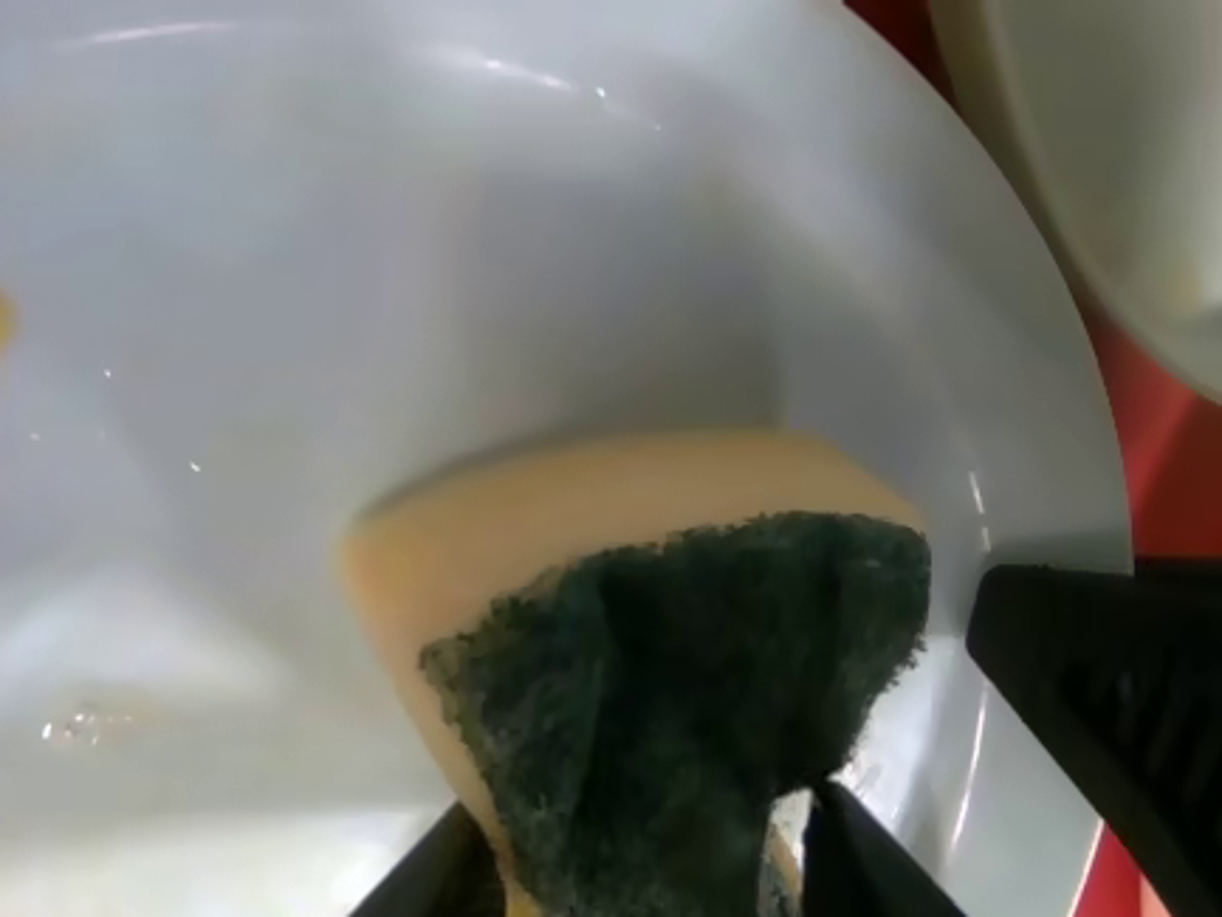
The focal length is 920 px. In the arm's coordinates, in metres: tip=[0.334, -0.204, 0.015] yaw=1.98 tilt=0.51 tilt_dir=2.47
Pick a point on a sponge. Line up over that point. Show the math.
Sponge: at (690, 661)
Going straight down, the gripper lands at: (655, 834)
Error right in the image ≈ -0.001 m
Error up in the image ≈ 0.023 m
Image right, in the arm's axes = (cos(yaw), sin(yaw)) = (cos(1.98), sin(1.98)) = (-0.398, 0.917)
Image up, in the arm's axes = (-sin(yaw), cos(yaw)) = (-0.917, -0.398)
Move = error right · image right + error up · image up = -0.001 · (-0.398, 0.917) + 0.023 · (-0.917, -0.398) = (-0.021, -0.010) m
Target = tip + move = (0.334, -0.204) + (-0.021, -0.010) = (0.313, -0.214) m
Length of the move = √((-0.021)² + (-0.010)²) = 0.023 m
Lined up already (within 0.02 m)? 0.023 ≥ 0.02, so no
